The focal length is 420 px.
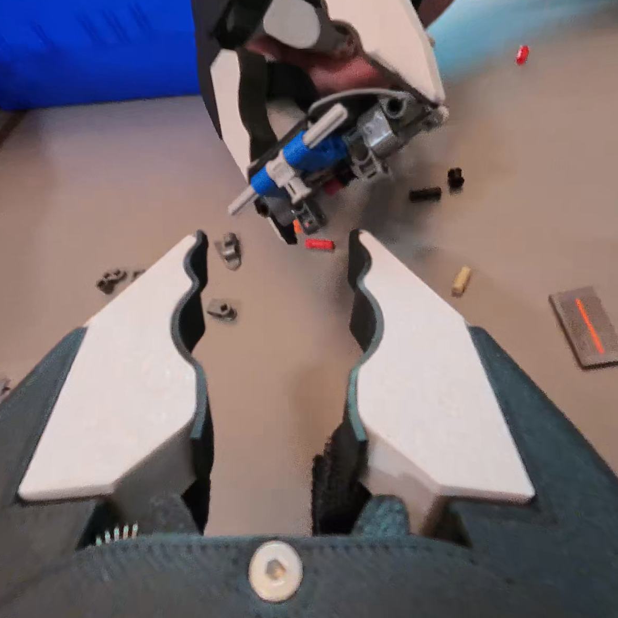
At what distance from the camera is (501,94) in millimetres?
243

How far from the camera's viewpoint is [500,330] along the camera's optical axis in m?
0.19

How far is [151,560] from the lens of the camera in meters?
0.05

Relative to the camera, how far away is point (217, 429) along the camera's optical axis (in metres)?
0.20

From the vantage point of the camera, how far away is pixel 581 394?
0.561ft

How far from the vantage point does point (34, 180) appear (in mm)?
324

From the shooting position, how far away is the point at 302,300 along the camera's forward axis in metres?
0.22

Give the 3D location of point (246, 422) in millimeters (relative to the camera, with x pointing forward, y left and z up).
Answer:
(196, 30, -51)

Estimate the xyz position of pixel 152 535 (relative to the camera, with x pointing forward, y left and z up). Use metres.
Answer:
(0.057, 0.021, -0.029)

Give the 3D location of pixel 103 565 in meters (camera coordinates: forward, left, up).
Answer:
(0.050, 0.024, -0.030)

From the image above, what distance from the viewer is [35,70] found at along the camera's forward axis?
1.059ft

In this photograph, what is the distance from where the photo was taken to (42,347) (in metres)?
0.24
